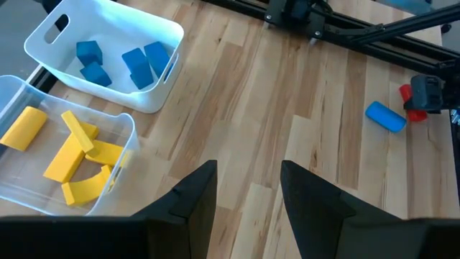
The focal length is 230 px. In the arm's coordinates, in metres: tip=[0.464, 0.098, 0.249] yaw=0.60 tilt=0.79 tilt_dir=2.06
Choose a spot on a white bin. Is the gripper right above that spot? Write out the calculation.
White bin: pixel (27, 189)
Where the gripper would land: (220, 217)
Error right in the image ≈ -0.274 m
Error up in the image ≈ 0.036 m
Image right, in the arm's axes = (cos(yaw), sin(yaw)) = (cos(0.60), sin(0.60)) = (0.825, 0.565)
Image up, in the arm's axes = (-sin(yaw), cos(yaw)) = (-0.565, 0.825)
Move = error right * image right + error up * image up = -0.274 * (0.825, 0.565) + 0.036 * (-0.565, 0.825) = (-0.246, -0.125) m
New position = tip + move = (0.464, 0.098) + (-0.246, -0.125) = (0.218, -0.027) m
Distance to move = sqrt((-0.246)^2 + (-0.125)^2) = 0.276 m
Lined up (within 0.02 m)? 0.276 >= 0.02, so no
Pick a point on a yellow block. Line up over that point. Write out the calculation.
Yellow block: pixel (19, 135)
Where the gripper would land: (220, 217)
Error right in the image ≈ -0.287 m
Error up in the image ≈ 0.104 m
Image right, in the arm's axes = (cos(yaw), sin(yaw)) = (cos(0.60), sin(0.60)) = (0.825, 0.565)
Image up, in the arm's axes = (-sin(yaw), cos(yaw)) = (-0.565, 0.825)
Move = error right * image right + error up * image up = -0.287 * (0.825, 0.565) + 0.104 * (-0.565, 0.825) = (-0.296, -0.076) m
New position = tip + move = (0.464, 0.098) + (-0.296, -0.076) = (0.168, 0.022) m
Distance to move = sqrt((-0.296)^2 + (-0.076)^2) = 0.306 m
Lined up to begin with (within 0.02 m)? 0.306 >= 0.02, so no
